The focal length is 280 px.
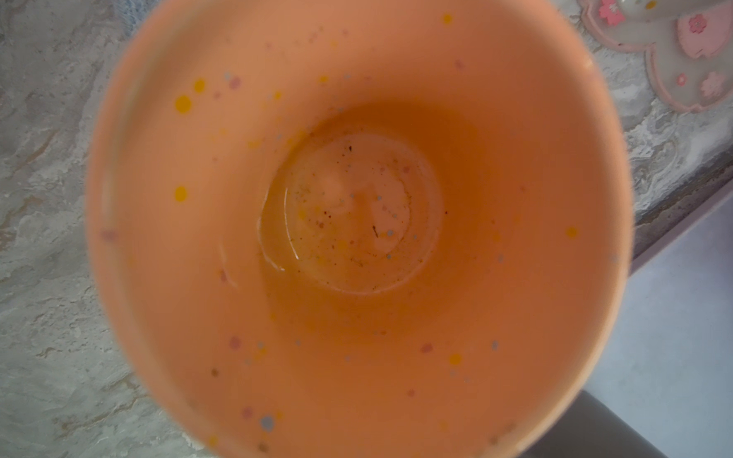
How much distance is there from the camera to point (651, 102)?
0.174m

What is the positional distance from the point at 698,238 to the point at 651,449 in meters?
0.130

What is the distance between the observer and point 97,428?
7.33 inches

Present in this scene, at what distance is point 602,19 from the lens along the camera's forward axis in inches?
6.50

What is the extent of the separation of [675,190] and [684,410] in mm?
152

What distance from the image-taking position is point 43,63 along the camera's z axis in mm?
155

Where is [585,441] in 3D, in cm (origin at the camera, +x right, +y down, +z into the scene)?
(12.7, 11.5, 16.2)

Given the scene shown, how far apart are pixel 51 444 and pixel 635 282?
40.3cm

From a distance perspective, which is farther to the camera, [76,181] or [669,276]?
[669,276]

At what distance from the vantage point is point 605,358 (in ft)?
0.638

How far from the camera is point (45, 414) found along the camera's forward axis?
0.183 m

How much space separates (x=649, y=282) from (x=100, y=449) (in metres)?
0.384

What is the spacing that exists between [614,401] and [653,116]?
18.4 cm

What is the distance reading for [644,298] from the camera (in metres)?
0.189

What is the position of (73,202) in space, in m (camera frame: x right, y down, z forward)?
(-0.175, -0.015, 0.166)

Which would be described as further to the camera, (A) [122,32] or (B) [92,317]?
(B) [92,317]

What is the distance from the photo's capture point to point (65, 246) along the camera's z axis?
0.169 meters

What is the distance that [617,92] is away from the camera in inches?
6.79

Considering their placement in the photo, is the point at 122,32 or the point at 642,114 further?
the point at 642,114

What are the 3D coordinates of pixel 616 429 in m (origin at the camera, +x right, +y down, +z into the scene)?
(0.146, 0.110, 0.164)

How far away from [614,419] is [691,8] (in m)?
0.238
